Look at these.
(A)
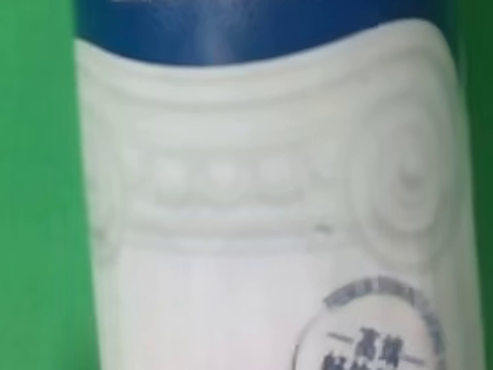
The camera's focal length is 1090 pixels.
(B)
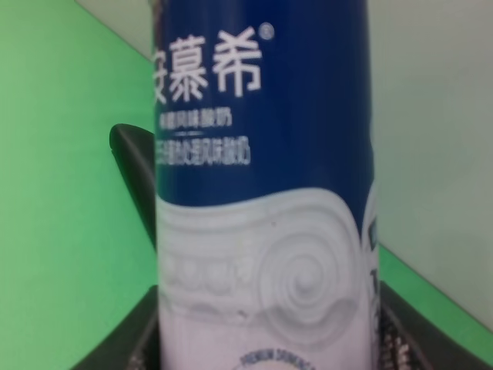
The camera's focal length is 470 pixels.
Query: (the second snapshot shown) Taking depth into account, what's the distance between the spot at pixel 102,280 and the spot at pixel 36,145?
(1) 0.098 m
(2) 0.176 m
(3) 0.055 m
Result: (2) 0.176 m
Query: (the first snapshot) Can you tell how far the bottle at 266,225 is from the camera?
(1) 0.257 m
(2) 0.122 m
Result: (2) 0.122 m
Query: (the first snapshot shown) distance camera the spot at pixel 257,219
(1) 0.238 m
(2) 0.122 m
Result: (2) 0.122 m
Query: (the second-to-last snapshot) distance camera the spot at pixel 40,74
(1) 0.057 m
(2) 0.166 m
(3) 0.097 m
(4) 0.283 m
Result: (2) 0.166 m
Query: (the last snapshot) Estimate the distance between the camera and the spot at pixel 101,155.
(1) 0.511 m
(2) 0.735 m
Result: (1) 0.511 m
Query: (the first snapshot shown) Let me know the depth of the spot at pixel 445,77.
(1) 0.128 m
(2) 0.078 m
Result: (1) 0.128 m
